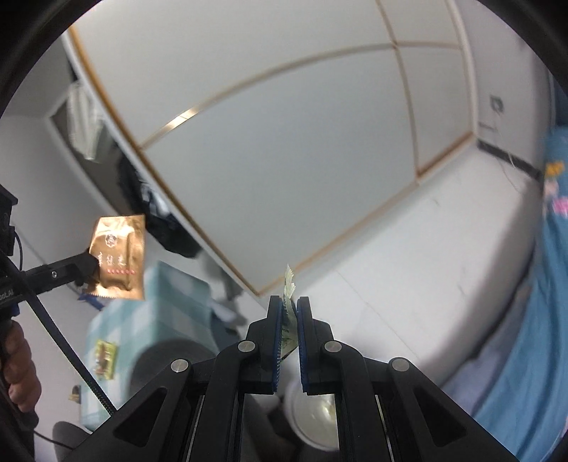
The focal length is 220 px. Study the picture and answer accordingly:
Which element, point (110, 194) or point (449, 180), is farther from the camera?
point (110, 194)

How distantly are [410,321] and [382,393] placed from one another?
649 mm

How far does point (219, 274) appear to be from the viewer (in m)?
1.067

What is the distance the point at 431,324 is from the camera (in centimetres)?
54.8

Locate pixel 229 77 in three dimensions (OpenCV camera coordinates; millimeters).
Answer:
(-123, -343, 334)

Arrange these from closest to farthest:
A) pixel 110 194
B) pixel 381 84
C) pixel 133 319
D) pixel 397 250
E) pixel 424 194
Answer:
1. pixel 133 319
2. pixel 381 84
3. pixel 397 250
4. pixel 424 194
5. pixel 110 194

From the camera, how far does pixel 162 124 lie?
1.082ft

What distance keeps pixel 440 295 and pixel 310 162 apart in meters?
0.588

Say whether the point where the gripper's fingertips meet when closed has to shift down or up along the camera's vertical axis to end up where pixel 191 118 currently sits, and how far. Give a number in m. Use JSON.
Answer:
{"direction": "up", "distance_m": 0.294}

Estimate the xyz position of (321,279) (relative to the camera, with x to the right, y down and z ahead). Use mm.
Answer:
(117, 124, 820)

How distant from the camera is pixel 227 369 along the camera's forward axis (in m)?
0.068

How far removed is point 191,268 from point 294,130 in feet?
3.394

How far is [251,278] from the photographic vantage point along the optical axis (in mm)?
663

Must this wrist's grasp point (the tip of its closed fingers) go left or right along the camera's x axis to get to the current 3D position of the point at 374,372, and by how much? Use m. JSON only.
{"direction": "right", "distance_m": 0.031}

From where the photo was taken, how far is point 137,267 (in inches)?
5.14

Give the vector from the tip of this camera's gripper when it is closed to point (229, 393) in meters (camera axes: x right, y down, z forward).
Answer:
(-0.021, 0.011, -0.072)

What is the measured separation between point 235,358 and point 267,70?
19.89 inches

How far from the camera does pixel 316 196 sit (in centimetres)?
60.2

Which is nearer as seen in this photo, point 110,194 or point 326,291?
point 326,291

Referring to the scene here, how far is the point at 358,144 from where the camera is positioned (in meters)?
0.565

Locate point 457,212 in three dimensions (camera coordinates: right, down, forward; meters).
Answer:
(0.728, -0.147, 0.747)

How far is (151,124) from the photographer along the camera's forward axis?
317mm

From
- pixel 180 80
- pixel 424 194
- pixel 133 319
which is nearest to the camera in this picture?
pixel 180 80

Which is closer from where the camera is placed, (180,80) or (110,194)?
(180,80)

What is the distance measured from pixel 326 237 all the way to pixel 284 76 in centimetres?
50.0

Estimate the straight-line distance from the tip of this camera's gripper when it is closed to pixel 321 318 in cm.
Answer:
63.7

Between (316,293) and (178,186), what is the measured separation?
591 mm
